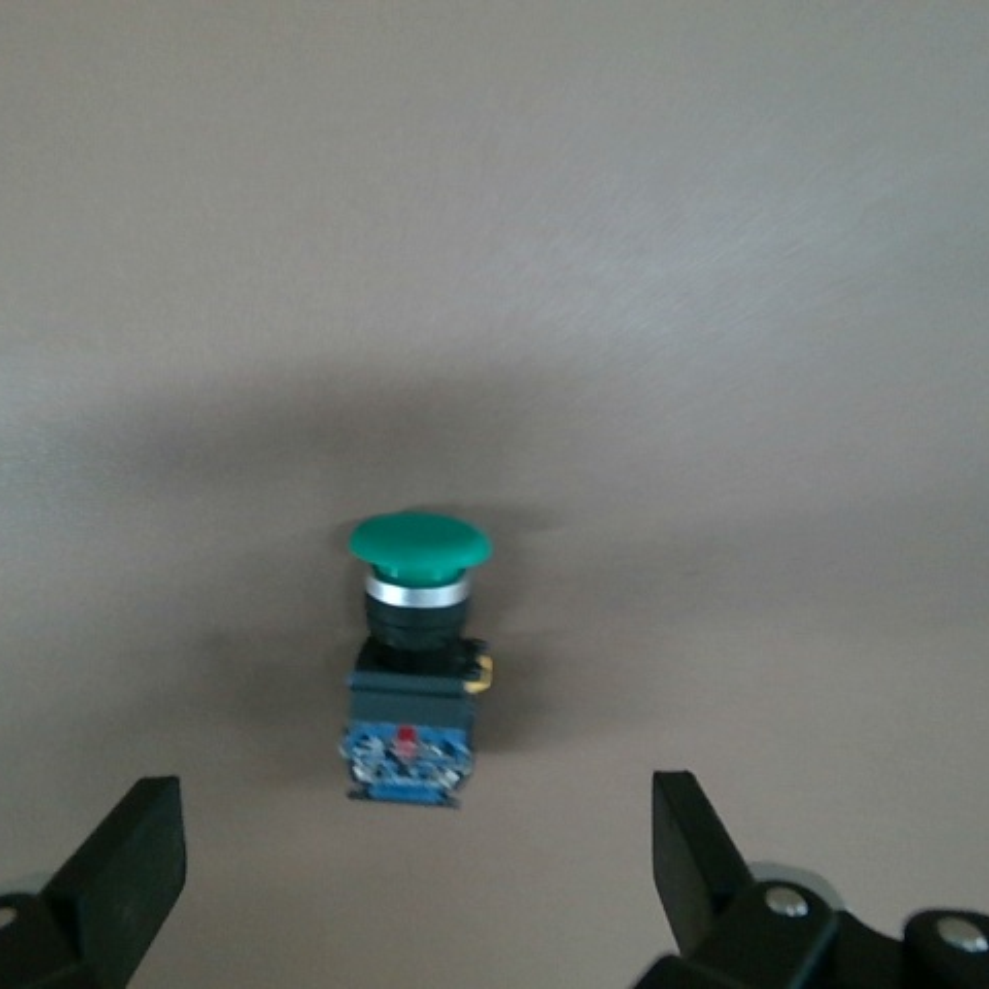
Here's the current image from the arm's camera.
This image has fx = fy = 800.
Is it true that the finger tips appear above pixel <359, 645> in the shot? No.
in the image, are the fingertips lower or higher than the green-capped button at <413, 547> The fingertips are lower in the image.
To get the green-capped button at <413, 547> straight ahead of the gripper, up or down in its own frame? It's up.
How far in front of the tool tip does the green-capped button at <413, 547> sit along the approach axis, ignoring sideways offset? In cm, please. It's 5.7 centimetres.
